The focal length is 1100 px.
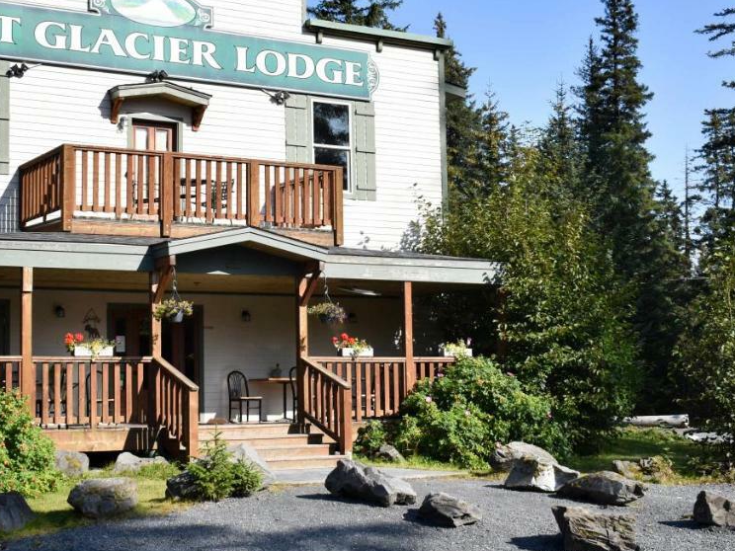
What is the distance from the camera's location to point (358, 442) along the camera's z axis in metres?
16.0

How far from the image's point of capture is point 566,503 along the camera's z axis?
1198 cm

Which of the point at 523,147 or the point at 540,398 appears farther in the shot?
the point at 523,147

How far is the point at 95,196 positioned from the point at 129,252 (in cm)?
114

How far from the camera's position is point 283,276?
1611cm

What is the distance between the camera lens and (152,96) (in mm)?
17765

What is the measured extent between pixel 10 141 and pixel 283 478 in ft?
23.5

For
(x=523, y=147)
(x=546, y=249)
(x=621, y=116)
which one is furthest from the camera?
(x=621, y=116)

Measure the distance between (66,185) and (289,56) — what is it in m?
5.62

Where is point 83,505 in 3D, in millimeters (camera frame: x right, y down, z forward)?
(-2724, 2204, 10382)

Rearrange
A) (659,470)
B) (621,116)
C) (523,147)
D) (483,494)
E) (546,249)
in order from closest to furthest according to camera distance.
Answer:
(483,494) → (659,470) → (546,249) → (523,147) → (621,116)

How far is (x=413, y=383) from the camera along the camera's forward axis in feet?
54.4

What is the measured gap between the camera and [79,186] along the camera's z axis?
54.7 feet

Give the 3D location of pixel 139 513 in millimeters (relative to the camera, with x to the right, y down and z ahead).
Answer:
(-2236, 2344, 10661)

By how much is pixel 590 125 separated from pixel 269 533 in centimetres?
4250

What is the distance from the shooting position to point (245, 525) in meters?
10.3

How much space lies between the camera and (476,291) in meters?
18.9

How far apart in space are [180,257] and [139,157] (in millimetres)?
1925

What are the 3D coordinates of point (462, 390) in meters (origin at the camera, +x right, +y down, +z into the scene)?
(1.40, 1.70, 16.26)

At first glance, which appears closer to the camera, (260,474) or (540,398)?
(260,474)

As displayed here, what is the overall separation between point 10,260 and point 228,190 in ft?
12.1

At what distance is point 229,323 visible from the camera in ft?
60.5
